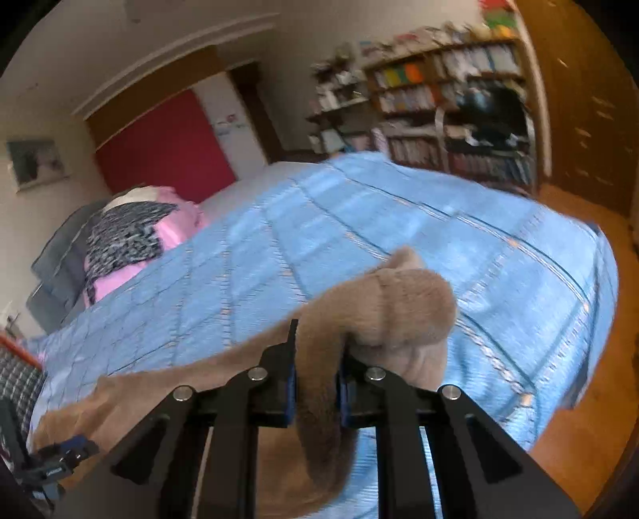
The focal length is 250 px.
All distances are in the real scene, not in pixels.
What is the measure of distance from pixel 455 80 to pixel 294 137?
3676 millimetres

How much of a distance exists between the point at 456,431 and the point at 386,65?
2537mm

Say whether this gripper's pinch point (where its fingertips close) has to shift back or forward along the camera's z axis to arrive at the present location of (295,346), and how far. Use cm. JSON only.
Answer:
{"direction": "back", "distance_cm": 3.7}

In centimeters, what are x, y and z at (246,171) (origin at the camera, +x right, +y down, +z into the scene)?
(-109.1, -145.0, 354.9)

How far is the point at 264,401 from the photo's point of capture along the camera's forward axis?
0.066m

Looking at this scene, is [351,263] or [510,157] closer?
[351,263]

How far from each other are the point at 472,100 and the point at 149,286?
176.3cm

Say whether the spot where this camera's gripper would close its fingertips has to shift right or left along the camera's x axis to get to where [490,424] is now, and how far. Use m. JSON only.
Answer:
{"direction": "right", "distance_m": 0.049}

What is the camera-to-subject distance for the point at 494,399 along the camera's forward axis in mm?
133

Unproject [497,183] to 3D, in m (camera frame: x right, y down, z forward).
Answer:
(1.355, -0.608, 1.400)

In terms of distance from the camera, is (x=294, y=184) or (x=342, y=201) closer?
(x=342, y=201)

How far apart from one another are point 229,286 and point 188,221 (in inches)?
45.96

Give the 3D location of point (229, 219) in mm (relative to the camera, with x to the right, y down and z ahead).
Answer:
(-269, -139, 719)

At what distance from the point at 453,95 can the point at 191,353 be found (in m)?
2.133

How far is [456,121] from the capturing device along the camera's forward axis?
1.367 metres

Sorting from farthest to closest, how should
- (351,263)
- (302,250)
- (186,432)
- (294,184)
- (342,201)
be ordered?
(294,184) > (342,201) > (302,250) > (351,263) > (186,432)

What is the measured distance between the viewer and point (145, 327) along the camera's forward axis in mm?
455

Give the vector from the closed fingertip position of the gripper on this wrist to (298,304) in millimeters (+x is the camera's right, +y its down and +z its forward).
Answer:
(-25, 17, 205)

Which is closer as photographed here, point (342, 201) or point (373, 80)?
point (342, 201)

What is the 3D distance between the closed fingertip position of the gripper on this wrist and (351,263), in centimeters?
23.7

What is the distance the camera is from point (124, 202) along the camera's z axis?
4.648 feet

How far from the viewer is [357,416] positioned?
0.203 ft

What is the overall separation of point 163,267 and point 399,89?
2.305m

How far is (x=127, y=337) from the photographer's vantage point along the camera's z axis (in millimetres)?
450

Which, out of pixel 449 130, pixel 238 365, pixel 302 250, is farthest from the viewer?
pixel 449 130

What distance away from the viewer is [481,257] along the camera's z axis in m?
0.236

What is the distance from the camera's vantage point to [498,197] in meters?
0.290
